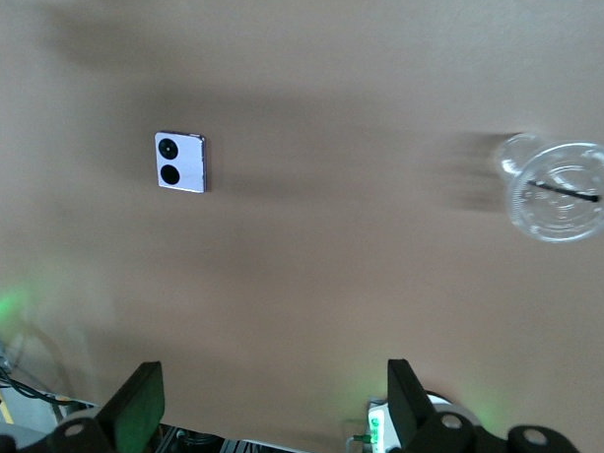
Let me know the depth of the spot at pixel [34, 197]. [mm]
664
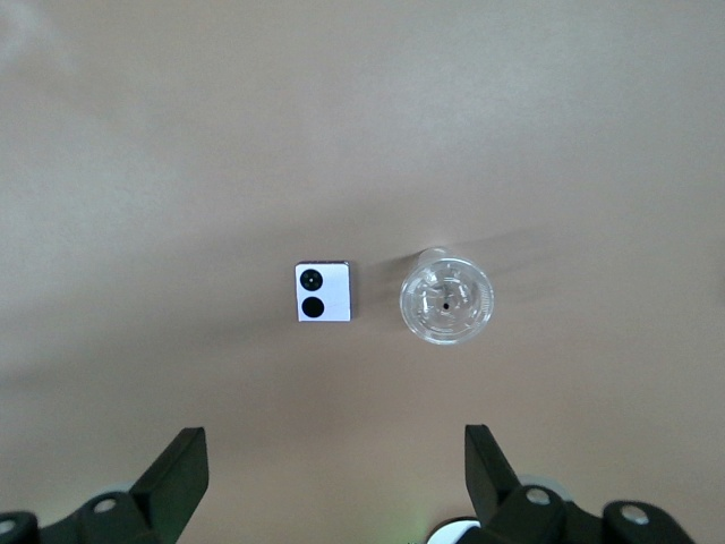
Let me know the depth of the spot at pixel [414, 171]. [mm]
574
